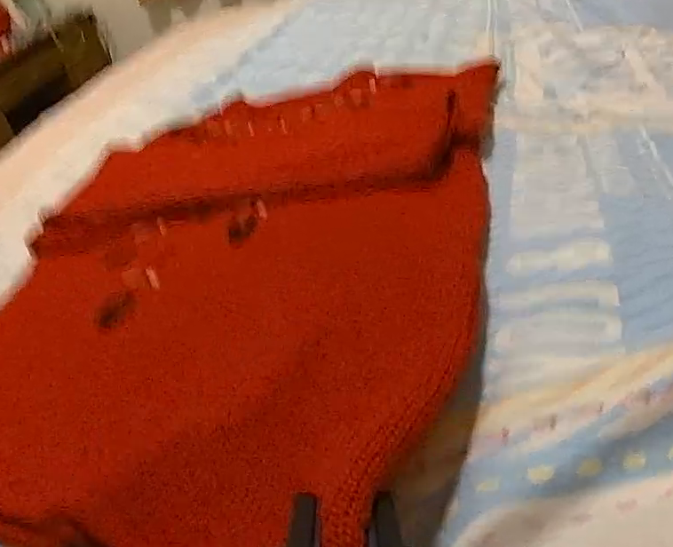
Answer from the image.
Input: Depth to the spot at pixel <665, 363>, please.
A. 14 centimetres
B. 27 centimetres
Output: A
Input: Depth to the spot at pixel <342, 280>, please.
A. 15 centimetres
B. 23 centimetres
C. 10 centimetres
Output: B
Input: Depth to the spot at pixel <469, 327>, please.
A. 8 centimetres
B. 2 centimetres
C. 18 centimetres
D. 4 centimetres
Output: C
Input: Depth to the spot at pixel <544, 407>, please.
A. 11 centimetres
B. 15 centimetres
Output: B
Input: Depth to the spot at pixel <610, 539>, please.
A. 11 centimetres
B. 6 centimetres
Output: A
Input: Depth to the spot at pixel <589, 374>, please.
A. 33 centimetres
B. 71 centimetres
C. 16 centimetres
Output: C
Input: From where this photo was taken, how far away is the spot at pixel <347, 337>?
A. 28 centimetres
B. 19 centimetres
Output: B
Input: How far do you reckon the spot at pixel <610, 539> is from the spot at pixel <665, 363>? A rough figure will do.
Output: 6 centimetres
